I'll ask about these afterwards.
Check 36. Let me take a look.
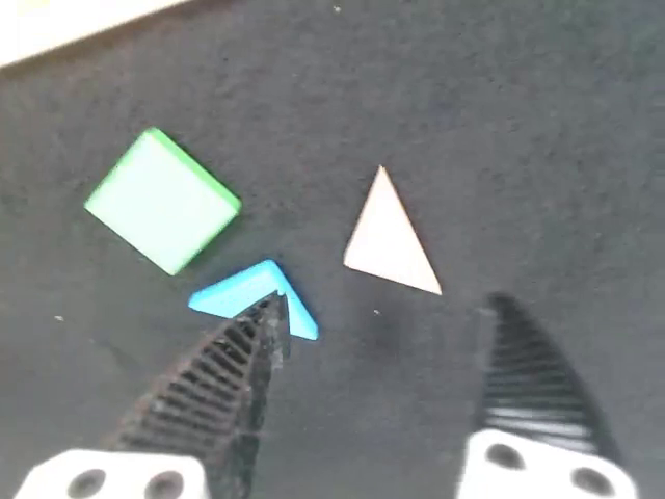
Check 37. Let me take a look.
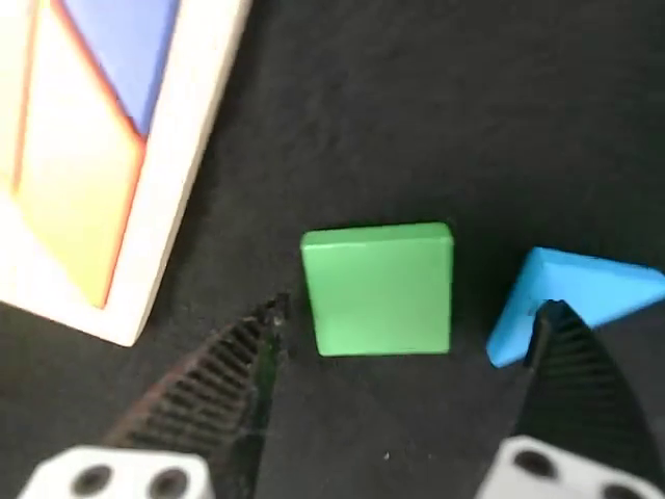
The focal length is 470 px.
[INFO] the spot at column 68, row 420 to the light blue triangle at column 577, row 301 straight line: 16.3 centimeters.
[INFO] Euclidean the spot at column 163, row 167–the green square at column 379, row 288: 6.0 centimeters.
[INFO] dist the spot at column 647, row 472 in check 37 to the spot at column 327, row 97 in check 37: 9.2 centimeters.
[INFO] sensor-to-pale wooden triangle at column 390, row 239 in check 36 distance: 15.8 centimeters.
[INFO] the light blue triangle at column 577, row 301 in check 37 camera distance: 11.9 centimeters.
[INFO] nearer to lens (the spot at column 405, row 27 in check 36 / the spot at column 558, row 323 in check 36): The spot at column 405, row 27 in check 36.
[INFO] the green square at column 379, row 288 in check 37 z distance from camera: 11.9 centimeters.
